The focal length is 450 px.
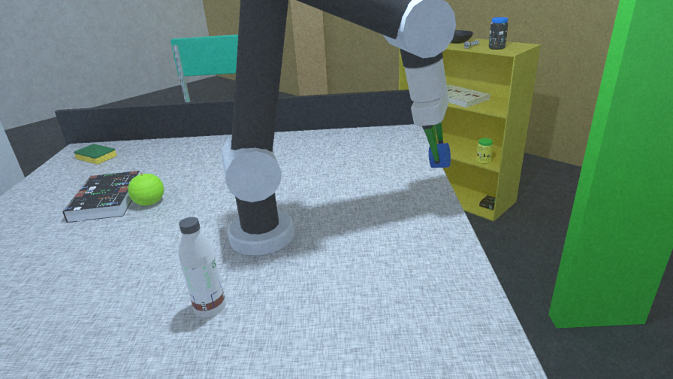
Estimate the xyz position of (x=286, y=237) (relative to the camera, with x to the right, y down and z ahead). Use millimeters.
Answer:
(-102, 97, 913)

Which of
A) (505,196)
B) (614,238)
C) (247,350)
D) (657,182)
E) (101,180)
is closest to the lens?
(247,350)

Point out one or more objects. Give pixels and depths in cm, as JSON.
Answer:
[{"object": "sponge", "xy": [95, 153], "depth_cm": 135.6}, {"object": "book", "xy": [101, 198], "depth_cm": 109.0}, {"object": "bottle", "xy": [200, 270], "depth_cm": 71.0}, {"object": "cylinder", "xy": [442, 156], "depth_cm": 96.1}]

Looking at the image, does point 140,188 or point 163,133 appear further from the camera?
point 163,133

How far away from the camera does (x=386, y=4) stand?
776 millimetres

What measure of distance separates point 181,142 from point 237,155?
746mm

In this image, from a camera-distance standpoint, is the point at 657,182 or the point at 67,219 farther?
the point at 657,182

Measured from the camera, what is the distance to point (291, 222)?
0.940 metres

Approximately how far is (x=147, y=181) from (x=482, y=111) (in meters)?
1.491

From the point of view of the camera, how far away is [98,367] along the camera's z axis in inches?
26.59

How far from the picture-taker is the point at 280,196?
1.110 meters

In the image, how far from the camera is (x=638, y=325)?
1.561 metres

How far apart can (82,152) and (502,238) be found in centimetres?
171.4

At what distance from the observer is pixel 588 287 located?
1.481m

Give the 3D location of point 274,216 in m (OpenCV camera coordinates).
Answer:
(-0.126, 0.054, 0.912)

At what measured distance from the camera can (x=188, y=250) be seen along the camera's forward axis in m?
0.696

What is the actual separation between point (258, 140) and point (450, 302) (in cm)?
43.9

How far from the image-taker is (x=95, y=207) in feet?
3.450
